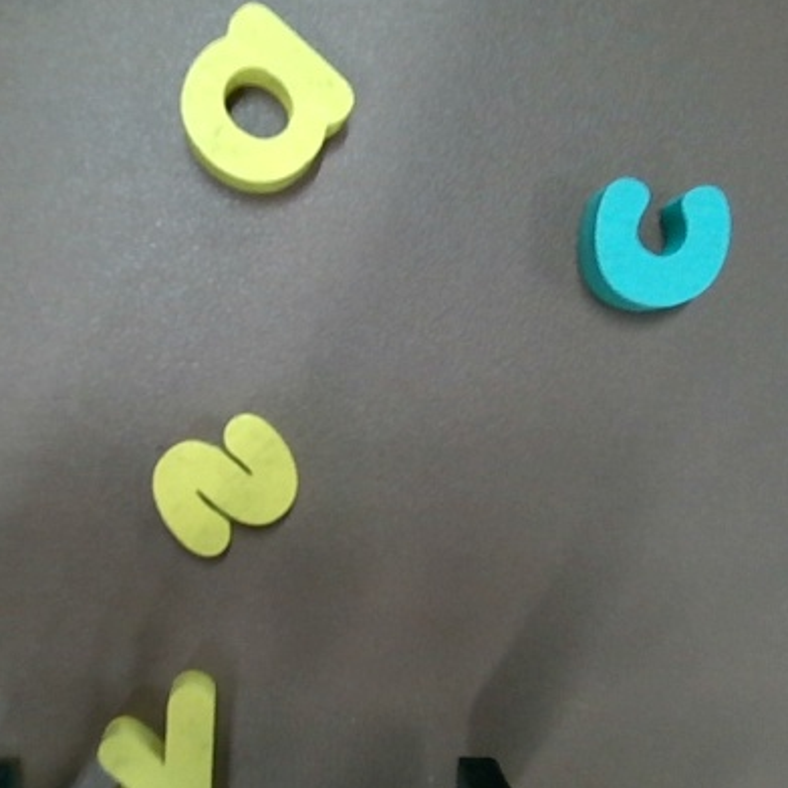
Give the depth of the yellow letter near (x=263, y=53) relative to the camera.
approximately 129 mm

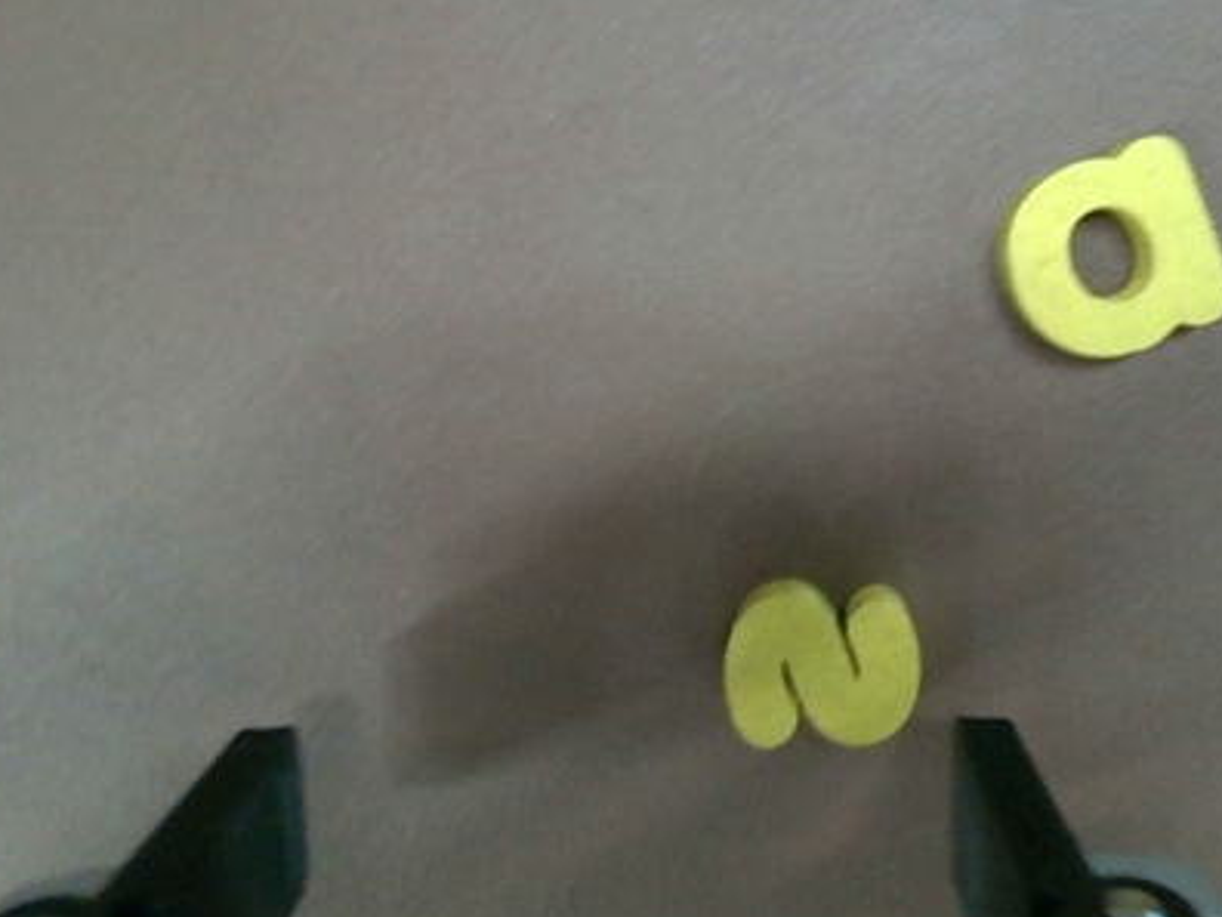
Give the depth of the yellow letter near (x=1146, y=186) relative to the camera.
approximately 147 mm

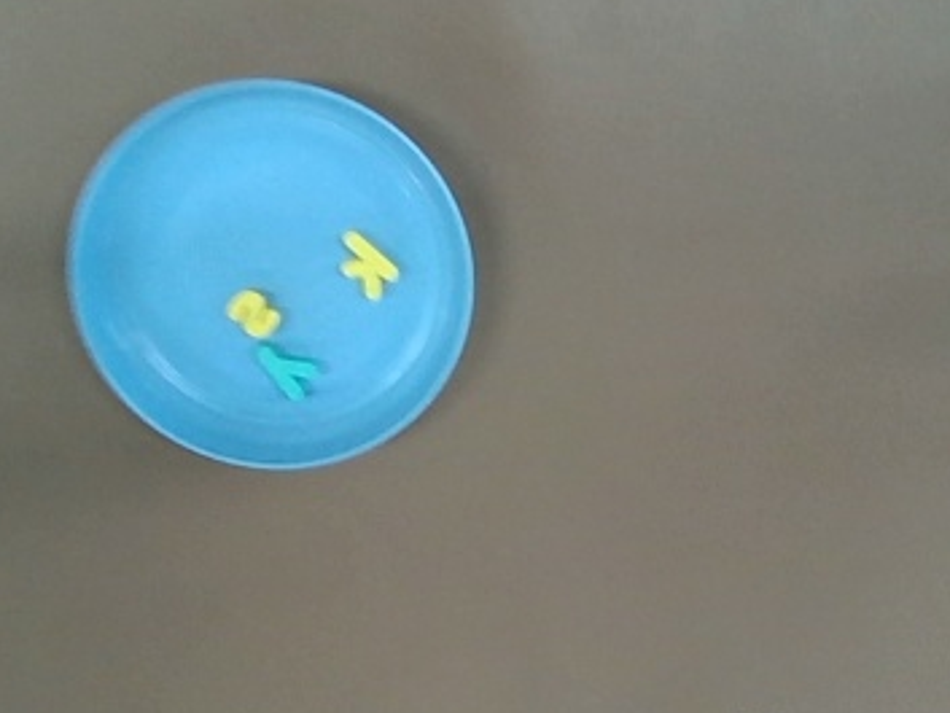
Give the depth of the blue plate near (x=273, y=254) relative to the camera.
approximately 534 mm

